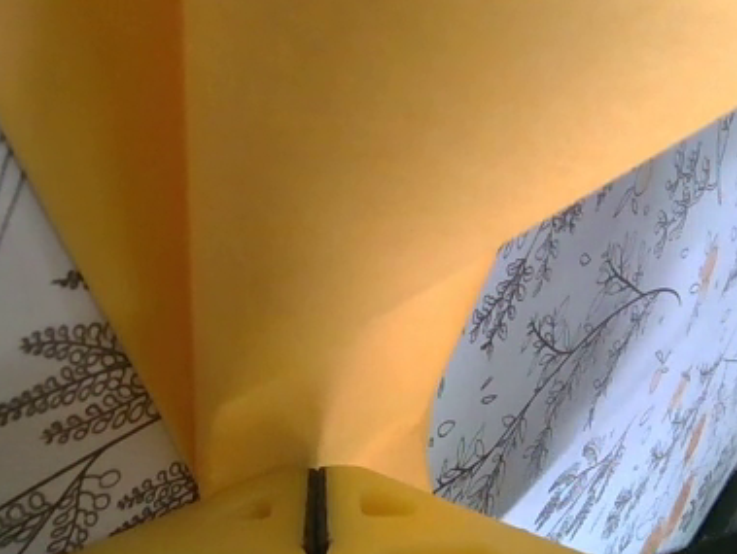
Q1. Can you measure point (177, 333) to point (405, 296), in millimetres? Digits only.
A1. 31

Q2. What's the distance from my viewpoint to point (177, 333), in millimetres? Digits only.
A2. 70

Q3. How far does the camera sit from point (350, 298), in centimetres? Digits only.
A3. 8.4

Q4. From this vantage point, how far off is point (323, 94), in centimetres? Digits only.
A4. 6.8

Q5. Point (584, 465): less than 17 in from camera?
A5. yep

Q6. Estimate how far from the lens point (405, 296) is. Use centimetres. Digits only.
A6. 9.2

